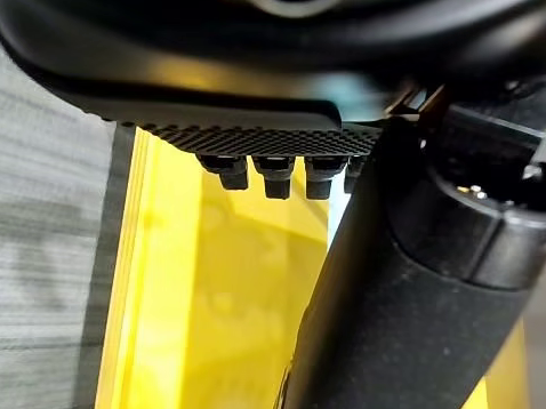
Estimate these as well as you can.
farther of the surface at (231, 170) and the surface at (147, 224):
The surface at (147, 224)
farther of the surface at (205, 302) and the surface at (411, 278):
The surface at (205, 302)
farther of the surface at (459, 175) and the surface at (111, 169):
The surface at (111, 169)
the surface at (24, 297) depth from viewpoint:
55.6 centimetres
